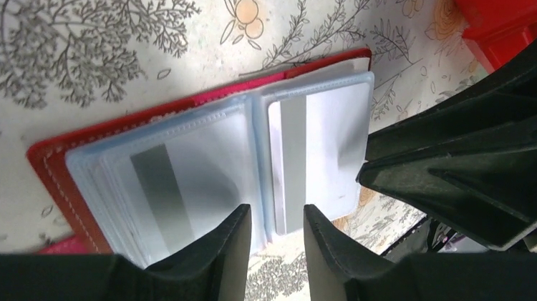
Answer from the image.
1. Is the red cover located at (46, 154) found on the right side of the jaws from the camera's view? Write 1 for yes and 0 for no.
0
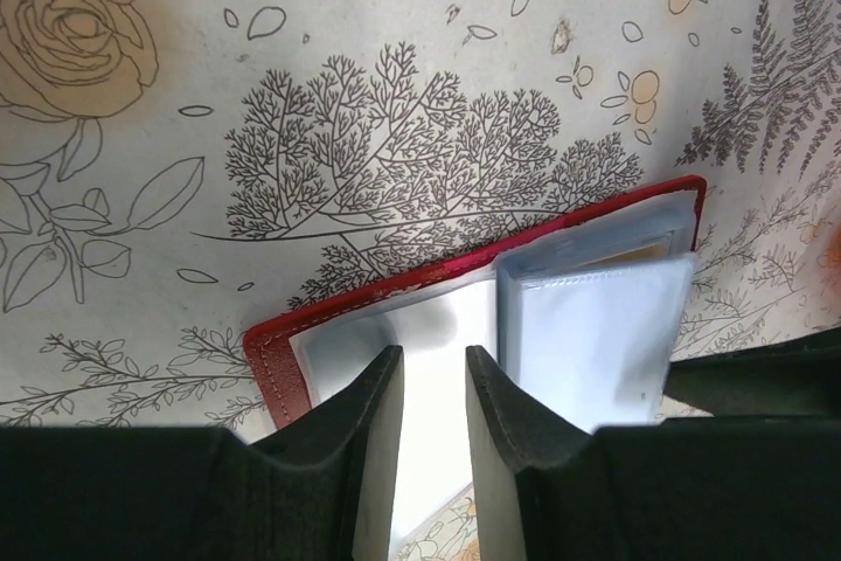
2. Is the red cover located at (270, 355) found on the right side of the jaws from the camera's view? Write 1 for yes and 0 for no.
0
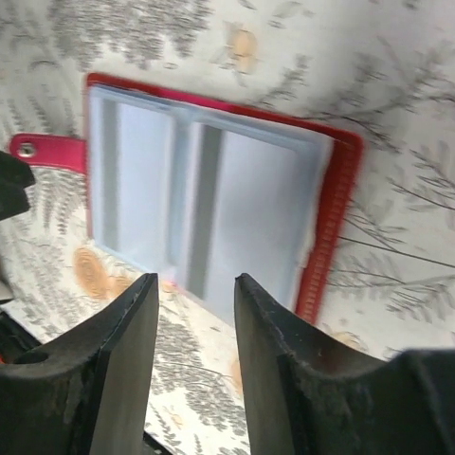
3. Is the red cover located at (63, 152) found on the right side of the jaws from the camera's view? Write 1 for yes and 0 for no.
0
